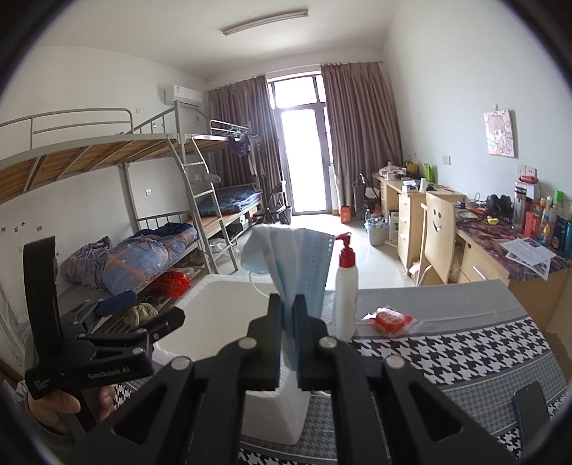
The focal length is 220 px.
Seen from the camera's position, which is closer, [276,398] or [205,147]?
[276,398]

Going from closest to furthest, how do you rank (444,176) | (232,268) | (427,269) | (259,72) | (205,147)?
(427,269) → (444,176) → (232,268) → (205,147) → (259,72)

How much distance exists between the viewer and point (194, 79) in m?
2.946

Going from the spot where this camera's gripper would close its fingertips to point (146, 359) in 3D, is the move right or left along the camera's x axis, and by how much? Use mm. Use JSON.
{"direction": "left", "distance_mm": 89}

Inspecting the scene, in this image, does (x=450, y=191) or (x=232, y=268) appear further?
(x=232, y=268)

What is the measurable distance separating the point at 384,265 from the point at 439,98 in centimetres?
182.8

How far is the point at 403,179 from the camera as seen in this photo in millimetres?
2241

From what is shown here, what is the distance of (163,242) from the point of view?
1619 mm

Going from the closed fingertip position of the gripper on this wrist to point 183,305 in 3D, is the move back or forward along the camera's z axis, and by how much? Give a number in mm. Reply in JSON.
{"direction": "forward", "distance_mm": 130}

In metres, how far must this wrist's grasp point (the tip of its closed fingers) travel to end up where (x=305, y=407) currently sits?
0.201

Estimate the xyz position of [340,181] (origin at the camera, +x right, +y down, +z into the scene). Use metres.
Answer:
(0.893, -1.044, 3.480)

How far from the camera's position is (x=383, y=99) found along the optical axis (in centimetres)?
279.5

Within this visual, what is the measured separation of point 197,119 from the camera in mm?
3312

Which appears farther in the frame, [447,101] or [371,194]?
[371,194]

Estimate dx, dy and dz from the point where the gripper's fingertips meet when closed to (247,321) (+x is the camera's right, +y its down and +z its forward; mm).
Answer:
(-61, 81, 185)

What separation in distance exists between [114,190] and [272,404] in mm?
2713

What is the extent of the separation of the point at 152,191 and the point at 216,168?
1.645 meters

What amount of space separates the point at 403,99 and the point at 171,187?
366.2cm

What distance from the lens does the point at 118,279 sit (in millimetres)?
1037

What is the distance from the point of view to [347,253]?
329mm

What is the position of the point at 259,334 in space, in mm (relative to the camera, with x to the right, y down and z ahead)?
(-11, 37, 85)

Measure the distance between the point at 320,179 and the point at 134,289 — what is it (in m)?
3.361

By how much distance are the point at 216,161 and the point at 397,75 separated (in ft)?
11.574

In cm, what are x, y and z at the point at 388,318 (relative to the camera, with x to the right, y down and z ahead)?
(19.1, 14.2, 36.7)

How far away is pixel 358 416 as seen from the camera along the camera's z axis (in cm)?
4.3

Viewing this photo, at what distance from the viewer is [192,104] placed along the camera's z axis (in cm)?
293.9

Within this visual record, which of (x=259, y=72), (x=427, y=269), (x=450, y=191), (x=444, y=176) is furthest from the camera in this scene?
(x=259, y=72)
